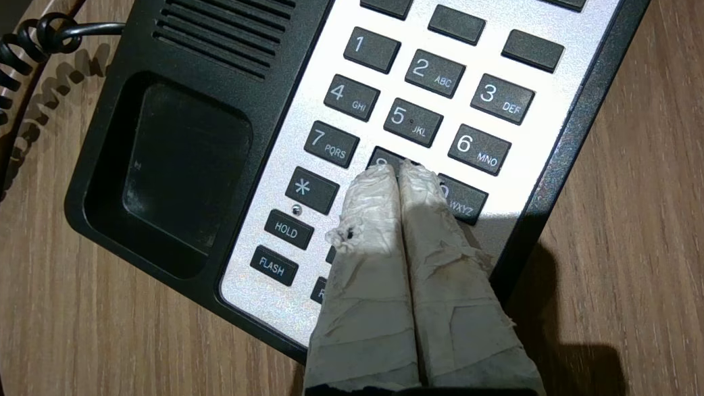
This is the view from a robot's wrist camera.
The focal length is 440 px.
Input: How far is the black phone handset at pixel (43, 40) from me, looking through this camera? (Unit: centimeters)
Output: Around 17.7 cm
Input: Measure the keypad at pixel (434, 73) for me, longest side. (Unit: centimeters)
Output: Around 1.4 cm
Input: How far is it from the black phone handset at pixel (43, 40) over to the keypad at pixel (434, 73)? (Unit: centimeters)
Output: Around 16.5 cm
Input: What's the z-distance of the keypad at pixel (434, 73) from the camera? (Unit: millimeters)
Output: Around 117 mm
